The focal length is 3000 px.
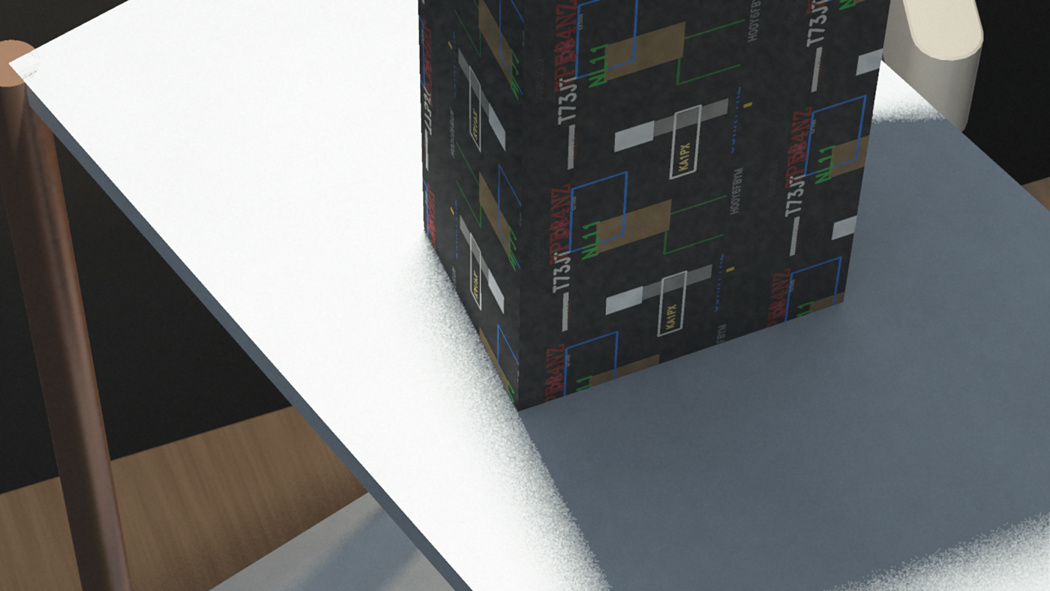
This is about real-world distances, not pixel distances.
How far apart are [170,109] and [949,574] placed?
0.771 feet

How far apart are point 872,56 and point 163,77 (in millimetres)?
207

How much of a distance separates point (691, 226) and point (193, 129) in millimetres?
151

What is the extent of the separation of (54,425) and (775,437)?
0.276 m

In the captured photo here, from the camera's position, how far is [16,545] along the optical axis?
4.599ft

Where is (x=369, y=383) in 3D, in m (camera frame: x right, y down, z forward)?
(-0.037, 0.021, 0.722)

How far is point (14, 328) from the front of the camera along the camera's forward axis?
1.464 m

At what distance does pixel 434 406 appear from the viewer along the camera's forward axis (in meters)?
0.718

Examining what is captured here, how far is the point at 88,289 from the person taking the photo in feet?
4.797

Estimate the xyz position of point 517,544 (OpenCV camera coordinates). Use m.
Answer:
(-0.002, 0.058, 0.694)

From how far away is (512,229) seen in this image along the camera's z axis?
668 millimetres

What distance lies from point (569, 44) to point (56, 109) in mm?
202

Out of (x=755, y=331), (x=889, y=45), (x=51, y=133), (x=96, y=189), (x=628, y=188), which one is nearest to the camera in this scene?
(x=628, y=188)

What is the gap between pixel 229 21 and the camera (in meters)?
0.793

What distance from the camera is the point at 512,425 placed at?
2.345 ft

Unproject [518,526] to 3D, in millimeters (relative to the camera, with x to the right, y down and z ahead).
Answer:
(-1, 54, 697)

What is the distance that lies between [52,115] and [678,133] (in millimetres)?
194

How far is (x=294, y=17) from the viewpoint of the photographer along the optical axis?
794mm

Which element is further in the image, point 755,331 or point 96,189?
point 96,189

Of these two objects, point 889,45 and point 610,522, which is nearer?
point 610,522

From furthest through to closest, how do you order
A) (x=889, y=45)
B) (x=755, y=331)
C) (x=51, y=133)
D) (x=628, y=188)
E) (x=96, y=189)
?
1. (x=96, y=189)
2. (x=889, y=45)
3. (x=51, y=133)
4. (x=755, y=331)
5. (x=628, y=188)

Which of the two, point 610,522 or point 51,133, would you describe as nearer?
point 610,522

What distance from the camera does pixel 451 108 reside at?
0.686 metres
